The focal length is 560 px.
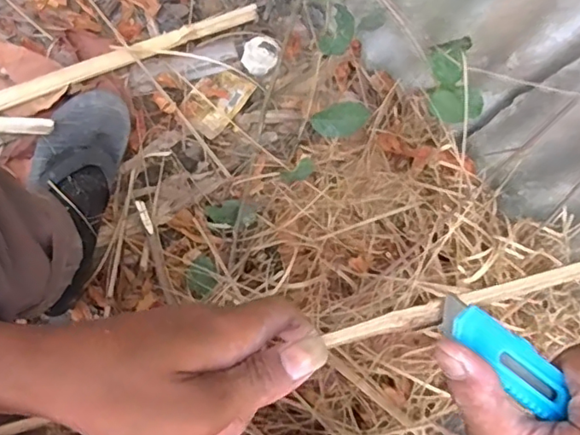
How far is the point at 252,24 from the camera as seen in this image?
2.782ft

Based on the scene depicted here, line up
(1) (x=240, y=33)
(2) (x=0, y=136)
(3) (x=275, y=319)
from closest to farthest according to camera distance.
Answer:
(3) (x=275, y=319)
(2) (x=0, y=136)
(1) (x=240, y=33)

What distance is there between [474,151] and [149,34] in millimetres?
501

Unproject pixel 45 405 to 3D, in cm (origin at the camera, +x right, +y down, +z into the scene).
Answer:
(-9.9, 7.6, 21.2)

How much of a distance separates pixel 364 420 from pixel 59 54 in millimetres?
661

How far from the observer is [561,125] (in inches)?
28.67

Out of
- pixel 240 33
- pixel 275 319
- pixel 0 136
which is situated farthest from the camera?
pixel 240 33

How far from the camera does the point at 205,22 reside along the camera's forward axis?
2.727 feet

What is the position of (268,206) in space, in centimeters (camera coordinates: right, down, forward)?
(-3.8, -1.6, 78.2)

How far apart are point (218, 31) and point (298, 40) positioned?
121mm

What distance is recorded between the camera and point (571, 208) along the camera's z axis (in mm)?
796

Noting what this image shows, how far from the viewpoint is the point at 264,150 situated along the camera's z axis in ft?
2.705

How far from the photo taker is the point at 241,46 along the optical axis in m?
0.836

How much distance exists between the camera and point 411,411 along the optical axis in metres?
0.734

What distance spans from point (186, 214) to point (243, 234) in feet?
0.298

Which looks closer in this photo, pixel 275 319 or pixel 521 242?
pixel 275 319

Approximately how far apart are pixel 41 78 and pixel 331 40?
420 mm

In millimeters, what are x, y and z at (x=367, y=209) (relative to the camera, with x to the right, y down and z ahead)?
(96, -13, 800)

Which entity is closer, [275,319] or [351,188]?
[275,319]

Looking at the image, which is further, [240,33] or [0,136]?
[240,33]

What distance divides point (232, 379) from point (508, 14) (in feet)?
2.004

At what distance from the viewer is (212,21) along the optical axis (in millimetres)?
836

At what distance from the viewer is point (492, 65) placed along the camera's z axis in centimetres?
75.5
